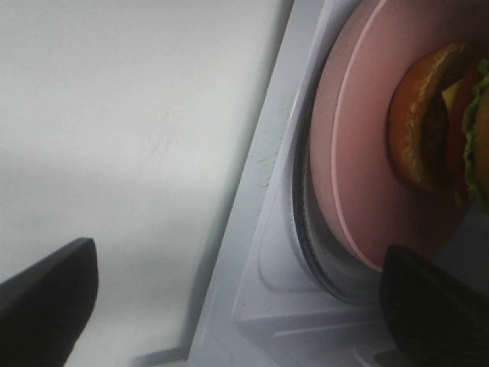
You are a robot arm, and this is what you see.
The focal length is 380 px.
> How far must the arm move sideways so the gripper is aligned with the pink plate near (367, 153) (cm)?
8.6 to the right
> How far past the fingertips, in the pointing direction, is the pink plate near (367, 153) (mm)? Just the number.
144
